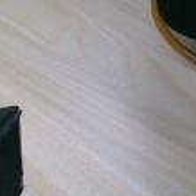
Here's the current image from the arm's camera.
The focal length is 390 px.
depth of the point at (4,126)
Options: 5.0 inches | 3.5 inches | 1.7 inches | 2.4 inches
3.5 inches
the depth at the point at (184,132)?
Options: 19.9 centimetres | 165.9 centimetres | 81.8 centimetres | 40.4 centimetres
19.9 centimetres
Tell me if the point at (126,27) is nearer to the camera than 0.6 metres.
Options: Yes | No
Yes
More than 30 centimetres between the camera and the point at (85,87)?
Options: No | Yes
No
